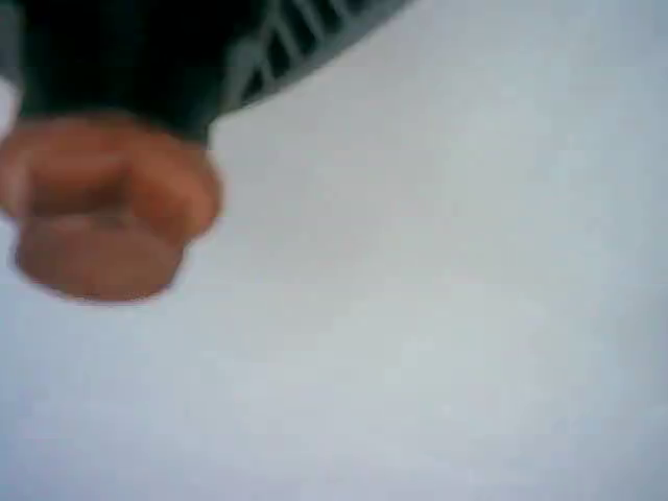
**Estimate the camera's range to the surface at (550, 453).
(A) 1844 mm (B) 852 mm (C) 182 mm (D) 394 mm**
(C) 182 mm

**Give the depth of the surface at (559, 456) relative to the camera.
(A) 373 mm (B) 769 mm (C) 1585 mm (D) 181 mm**
(D) 181 mm

**Can you tell how far the surface at (54, 457) is from the camera?
(A) 186 mm (B) 311 mm**
(A) 186 mm

**What's the camera's distance to the surface at (34, 464)?
(A) 46 mm (B) 369 mm (C) 184 mm (D) 92 mm**
(C) 184 mm

**How far are the surface at (34, 464) and the surface at (559, 456) from each other?
(A) 303 mm (B) 204 mm**
(B) 204 mm

**Any idea how far the surface at (54, 457) is from the surface at (550, 453)?
(A) 194 mm (B) 382 mm**
(A) 194 mm

